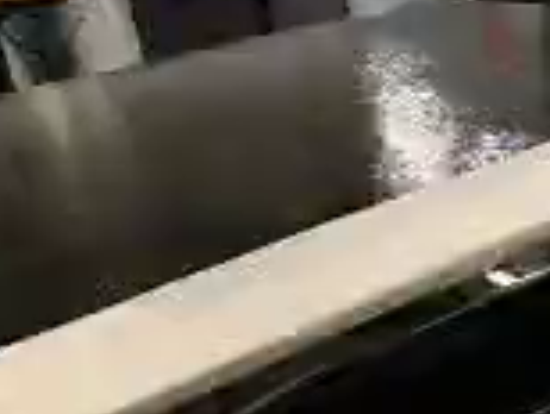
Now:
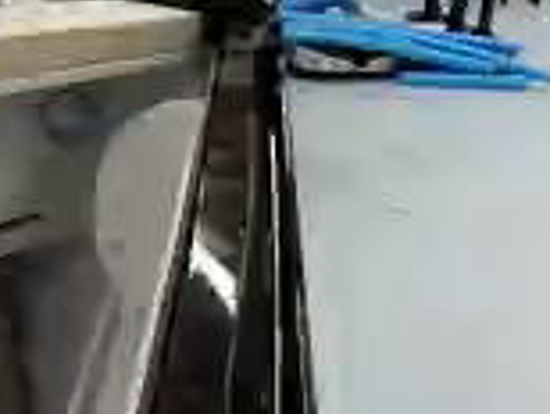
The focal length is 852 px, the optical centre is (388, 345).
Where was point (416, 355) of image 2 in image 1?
out of view
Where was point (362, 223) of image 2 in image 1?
out of view
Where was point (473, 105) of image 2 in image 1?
out of view
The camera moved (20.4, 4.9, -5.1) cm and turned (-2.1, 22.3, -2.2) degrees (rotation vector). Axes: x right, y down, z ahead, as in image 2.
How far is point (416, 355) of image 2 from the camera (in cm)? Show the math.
In image 1: out of view, so can't triangulate
Depth by eye ~ 170.6 cm
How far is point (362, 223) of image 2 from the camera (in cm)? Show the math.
In image 1: out of view, so can't triangulate
Depth by eye ~ 223.5 cm
